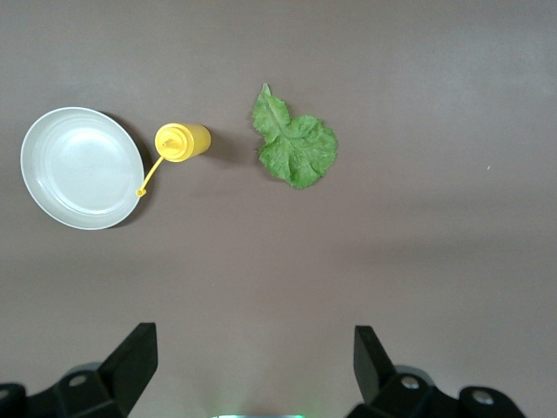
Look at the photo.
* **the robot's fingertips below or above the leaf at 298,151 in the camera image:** below
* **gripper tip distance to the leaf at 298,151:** 41.0 centimetres
